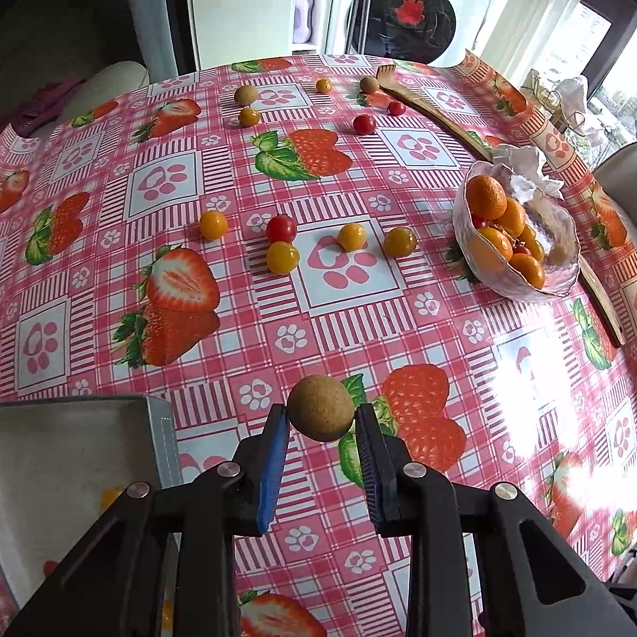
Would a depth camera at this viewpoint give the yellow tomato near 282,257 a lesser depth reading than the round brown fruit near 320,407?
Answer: no
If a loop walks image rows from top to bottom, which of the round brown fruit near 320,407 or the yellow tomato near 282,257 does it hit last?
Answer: the round brown fruit
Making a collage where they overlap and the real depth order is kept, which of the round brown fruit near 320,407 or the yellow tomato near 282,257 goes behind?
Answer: the yellow tomato
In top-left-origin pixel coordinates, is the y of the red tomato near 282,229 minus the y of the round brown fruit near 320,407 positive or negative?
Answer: negative
